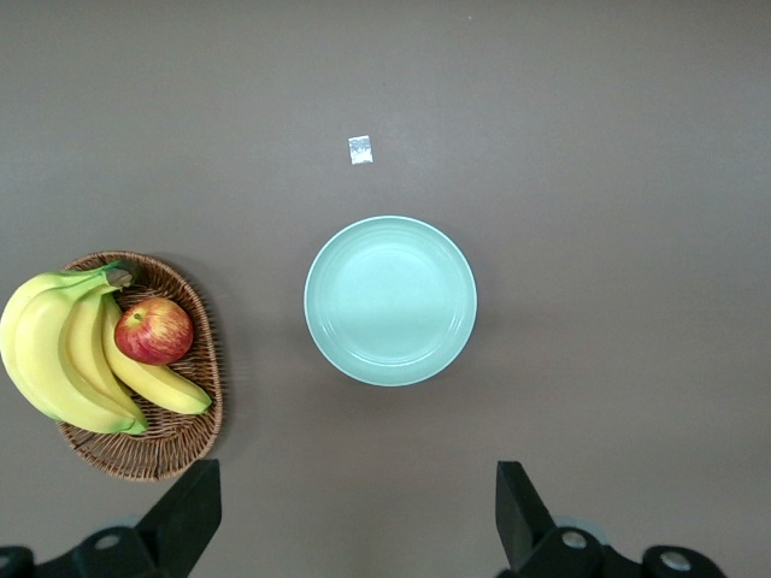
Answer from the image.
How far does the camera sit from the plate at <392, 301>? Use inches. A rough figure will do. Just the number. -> 22
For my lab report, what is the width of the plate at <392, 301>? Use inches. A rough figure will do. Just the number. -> 8
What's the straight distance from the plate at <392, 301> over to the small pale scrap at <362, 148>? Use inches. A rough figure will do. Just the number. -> 7
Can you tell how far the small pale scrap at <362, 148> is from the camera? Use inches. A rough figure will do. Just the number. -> 21
